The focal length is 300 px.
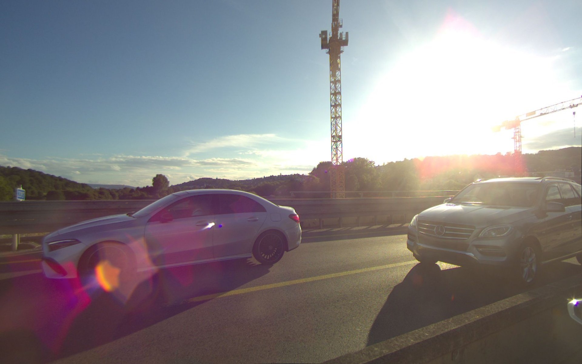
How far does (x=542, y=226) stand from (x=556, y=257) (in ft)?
2.03

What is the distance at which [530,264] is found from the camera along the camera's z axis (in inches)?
197

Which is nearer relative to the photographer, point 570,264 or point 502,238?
point 502,238

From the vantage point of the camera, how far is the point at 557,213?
5.31 metres

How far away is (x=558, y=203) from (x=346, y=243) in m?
4.40

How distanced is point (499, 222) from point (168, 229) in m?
5.60

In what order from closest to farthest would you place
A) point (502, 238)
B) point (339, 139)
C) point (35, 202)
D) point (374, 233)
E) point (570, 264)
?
point (502, 238) < point (570, 264) < point (35, 202) < point (374, 233) < point (339, 139)

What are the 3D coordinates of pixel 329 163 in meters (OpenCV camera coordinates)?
(7.82, -4.18, 63.84)

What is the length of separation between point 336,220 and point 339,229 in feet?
7.15

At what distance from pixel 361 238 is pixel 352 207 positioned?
3.65 m

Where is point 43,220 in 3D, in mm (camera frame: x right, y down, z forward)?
(-5996, 848, 7171)

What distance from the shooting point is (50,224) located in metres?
7.30

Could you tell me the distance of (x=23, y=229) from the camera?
7023 mm

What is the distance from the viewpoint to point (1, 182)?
68367 millimetres

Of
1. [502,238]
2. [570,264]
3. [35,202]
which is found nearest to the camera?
[502,238]

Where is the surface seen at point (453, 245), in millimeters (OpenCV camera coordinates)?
(3065, 1127, 5722)

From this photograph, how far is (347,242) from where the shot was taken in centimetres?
821

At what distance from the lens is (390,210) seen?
1361 cm

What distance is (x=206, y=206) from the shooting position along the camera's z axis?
5.35 m

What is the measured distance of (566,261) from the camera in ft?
20.4

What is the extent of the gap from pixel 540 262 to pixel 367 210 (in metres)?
8.08

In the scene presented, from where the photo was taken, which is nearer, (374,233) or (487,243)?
(487,243)

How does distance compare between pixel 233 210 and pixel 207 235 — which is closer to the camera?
pixel 207 235
